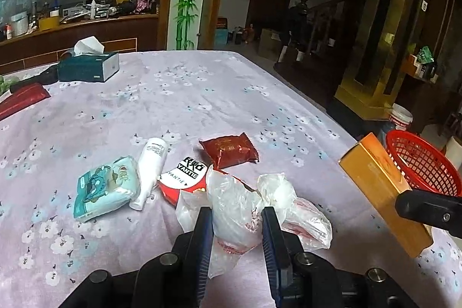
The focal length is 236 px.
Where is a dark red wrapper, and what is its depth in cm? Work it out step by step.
Location: (230, 149)
Endpoints: (226, 136), (232, 166)
Span in the image = sqrt((232 - 226)**2 + (166 - 136)**2) = 31 px
Actual span ~ 3.9 cm
Distance = focal length * actual span / span in the image = 236 * 3.9 / 31 = 29.7 cm
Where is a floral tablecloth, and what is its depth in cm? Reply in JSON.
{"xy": [163, 98], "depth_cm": 43.1}
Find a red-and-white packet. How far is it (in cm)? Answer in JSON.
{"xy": [186, 178], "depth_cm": 23.4}
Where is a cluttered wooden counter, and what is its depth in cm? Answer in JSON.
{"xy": [86, 25], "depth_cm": 77.4}
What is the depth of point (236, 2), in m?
4.06
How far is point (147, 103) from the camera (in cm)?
40.6
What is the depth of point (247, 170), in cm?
30.1
